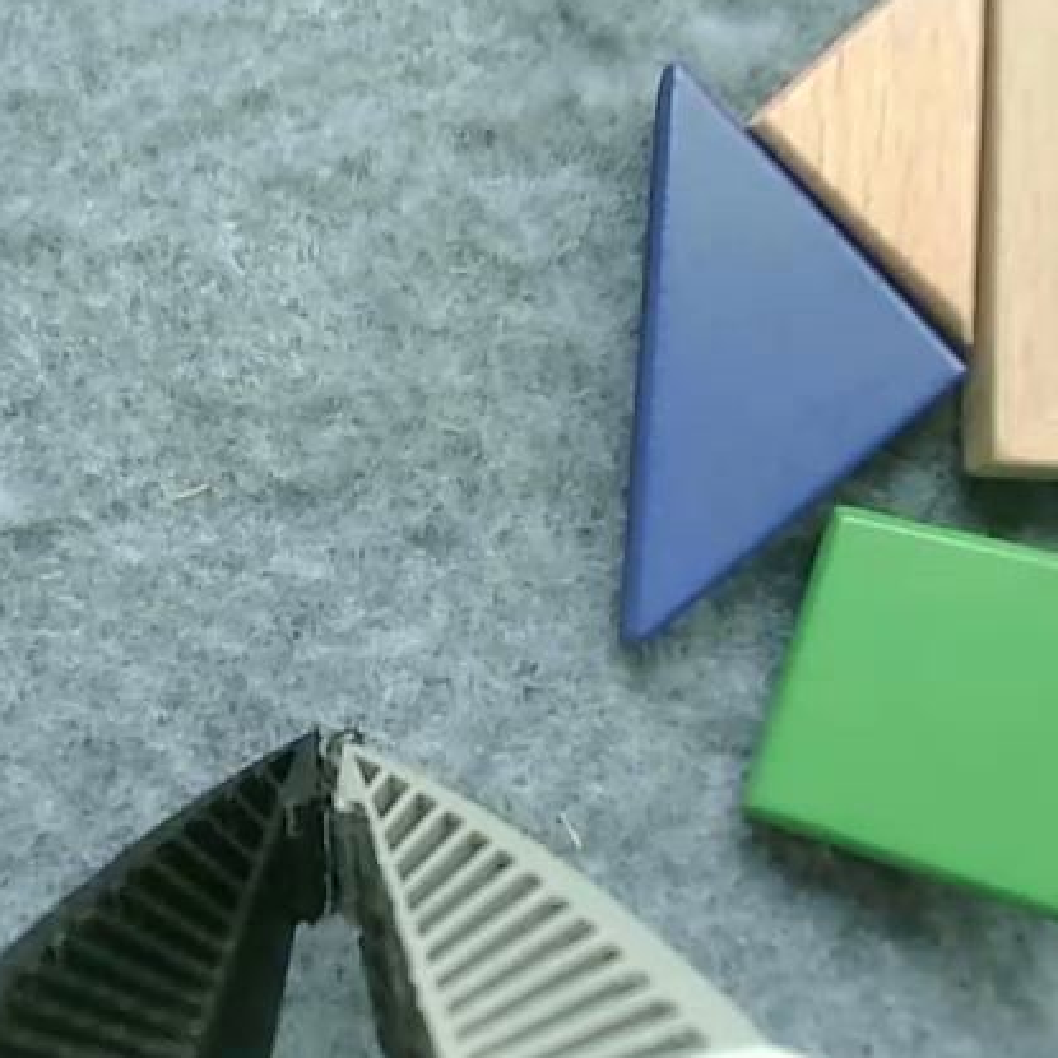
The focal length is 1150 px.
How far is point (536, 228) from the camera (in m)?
0.136
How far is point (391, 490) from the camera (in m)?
0.135
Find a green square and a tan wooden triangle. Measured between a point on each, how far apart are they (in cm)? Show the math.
Green square: pixel (975, 712), depth ≈ 11.5 cm
Tan wooden triangle: pixel (896, 138), depth ≈ 12.4 cm
Difference in the image plane ≈ 6.1 cm
Depth difference = 12.4 - 11.5 = 0.9 cm
Distance = √(difference in the image plane² + depth difference²) = √(6.1² + 0.9²) = 6.2 cm
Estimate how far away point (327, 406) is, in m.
0.136
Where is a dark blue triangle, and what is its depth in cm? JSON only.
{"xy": [755, 373], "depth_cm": 12.4}
